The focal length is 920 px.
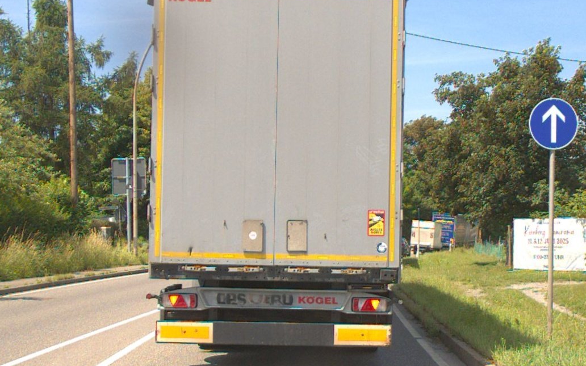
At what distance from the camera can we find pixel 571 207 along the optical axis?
107 feet

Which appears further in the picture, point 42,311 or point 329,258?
point 42,311

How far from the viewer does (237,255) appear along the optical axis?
361 inches

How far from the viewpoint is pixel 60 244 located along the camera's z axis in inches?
1211

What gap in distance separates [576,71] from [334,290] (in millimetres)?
26553

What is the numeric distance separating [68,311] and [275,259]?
8.80 metres

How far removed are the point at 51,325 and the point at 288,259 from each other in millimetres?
6441

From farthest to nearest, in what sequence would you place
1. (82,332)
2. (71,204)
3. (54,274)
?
1. (71,204)
2. (54,274)
3. (82,332)

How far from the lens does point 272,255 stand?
29.9ft

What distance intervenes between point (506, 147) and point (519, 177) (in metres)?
1.46

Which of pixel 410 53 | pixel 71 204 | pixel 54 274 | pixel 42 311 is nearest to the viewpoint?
pixel 410 53

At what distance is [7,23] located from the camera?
41.2 metres

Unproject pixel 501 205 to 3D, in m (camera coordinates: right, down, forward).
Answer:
(8.22, 0.86, 35.92)

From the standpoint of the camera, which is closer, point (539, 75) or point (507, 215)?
point (539, 75)

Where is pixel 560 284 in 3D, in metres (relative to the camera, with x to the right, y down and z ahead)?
(7.38, 2.67, 25.02)

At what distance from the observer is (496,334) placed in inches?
454

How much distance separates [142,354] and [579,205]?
894 inches

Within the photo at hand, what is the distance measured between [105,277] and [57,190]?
752 cm

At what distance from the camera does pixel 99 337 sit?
12.9m

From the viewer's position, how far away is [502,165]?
35.6 m

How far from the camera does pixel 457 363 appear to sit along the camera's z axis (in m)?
10.9

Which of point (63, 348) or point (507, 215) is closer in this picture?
point (63, 348)

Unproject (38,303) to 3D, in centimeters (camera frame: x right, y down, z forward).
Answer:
(-509, 230, 1839)
